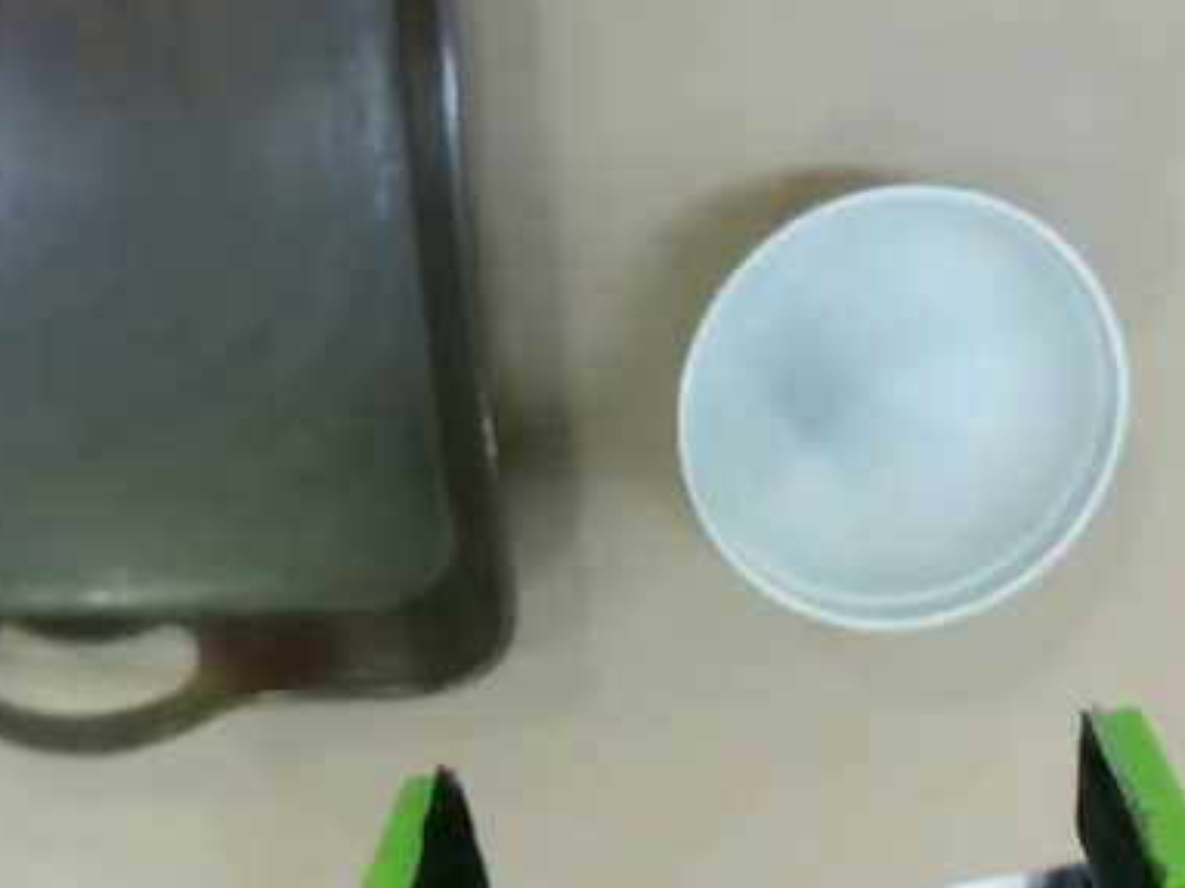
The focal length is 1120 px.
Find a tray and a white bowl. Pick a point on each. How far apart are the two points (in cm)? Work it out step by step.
Tray: pixel (106, 351), depth ~ 28.4 cm
White bowl: pixel (901, 388), depth ~ 30.1 cm
Offset in the image plane ~ 22.0 cm
Depth offset = 30.1 - 28.4 = 1.7 cm
Distance = sqrt(offset in the image plane**2 + depth offset**2) = sqrt(22.0**2 + 1.7**2) = 22.1 cm
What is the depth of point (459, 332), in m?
0.285
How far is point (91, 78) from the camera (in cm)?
26.4
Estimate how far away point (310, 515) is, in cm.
30.9
